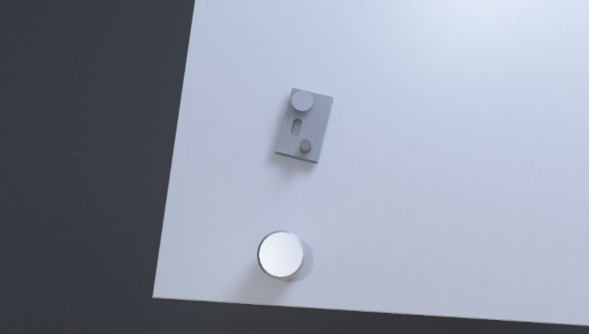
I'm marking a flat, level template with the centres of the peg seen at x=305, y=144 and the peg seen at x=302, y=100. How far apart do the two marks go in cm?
9.0
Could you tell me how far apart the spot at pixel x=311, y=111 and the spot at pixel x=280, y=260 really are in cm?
30.1
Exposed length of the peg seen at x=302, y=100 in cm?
1.4
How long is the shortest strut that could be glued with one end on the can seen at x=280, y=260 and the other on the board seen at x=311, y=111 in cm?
14.6
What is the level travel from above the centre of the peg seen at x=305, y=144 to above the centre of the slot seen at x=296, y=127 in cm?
4.5
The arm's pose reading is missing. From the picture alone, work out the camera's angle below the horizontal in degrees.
75
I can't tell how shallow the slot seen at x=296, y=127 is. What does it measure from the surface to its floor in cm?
1.3
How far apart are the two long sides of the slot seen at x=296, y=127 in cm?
1.7
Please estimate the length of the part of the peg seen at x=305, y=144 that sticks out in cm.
2.5
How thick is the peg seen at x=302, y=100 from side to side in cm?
4.1
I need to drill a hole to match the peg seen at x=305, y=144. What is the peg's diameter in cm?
2.1
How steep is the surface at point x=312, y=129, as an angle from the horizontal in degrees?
0
